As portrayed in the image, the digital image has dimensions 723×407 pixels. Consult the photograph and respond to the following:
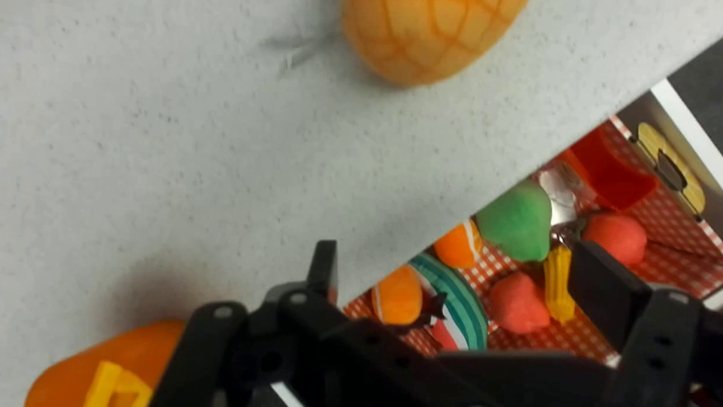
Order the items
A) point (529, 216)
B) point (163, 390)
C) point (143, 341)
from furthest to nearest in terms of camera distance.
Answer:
point (529, 216) → point (143, 341) → point (163, 390)

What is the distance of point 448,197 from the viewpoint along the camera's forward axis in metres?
0.267

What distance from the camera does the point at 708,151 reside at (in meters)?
0.318

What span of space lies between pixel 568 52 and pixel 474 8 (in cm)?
9.2

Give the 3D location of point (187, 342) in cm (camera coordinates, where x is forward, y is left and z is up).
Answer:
(9.7, 3.9, -3.1)

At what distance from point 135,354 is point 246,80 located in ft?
0.547

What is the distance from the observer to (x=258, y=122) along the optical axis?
270 mm

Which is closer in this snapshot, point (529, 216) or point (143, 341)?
point (143, 341)

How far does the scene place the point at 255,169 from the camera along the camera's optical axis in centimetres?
27.4

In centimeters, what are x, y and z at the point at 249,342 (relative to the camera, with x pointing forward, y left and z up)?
(10.9, 2.8, -3.5)

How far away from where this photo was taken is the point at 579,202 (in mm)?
372

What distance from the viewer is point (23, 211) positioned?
29.1cm

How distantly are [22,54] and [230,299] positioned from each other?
0.669 feet

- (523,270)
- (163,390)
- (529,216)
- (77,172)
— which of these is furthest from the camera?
(523,270)

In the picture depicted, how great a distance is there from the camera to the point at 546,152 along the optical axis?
10.19 inches

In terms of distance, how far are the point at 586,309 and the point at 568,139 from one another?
0.462ft

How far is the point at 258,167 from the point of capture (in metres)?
0.274

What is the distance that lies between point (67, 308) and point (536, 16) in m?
0.355

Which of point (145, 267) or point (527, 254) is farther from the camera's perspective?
point (527, 254)

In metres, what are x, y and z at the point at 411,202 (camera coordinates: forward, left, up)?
(0.269, -0.031, 0.001)

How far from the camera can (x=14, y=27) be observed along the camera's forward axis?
0.274m

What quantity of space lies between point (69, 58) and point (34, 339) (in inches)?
7.59
